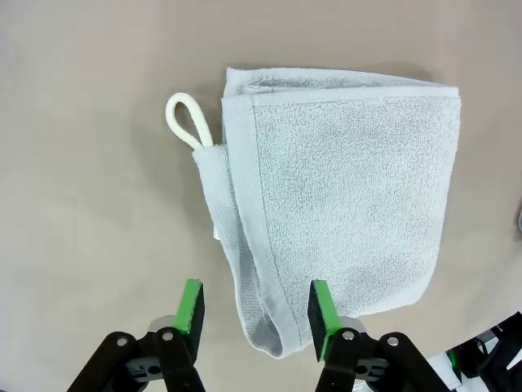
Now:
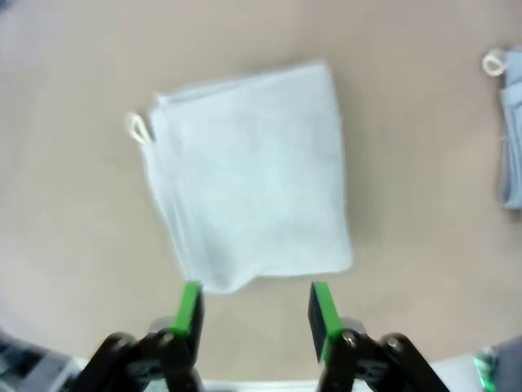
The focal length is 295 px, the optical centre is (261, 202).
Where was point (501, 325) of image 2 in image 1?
[486, 318]
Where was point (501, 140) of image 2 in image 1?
out of view
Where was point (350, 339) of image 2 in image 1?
on the gripper
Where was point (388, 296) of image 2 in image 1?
[422, 309]
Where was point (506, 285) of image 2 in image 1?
[499, 287]
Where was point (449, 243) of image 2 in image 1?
[478, 260]
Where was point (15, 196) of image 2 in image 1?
out of view
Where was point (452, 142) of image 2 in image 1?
[506, 175]
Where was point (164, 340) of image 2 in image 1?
on the gripper
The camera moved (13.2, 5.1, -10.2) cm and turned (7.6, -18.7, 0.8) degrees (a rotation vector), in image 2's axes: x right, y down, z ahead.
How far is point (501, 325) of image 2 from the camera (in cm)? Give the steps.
Same point in image 1: (486, 318)
Lens distortion: too large to triangulate
Depth ≈ 30.4 cm
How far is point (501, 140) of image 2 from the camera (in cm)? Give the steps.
Same point in image 1: out of view, so can't triangulate
Depth ≈ 22.9 cm
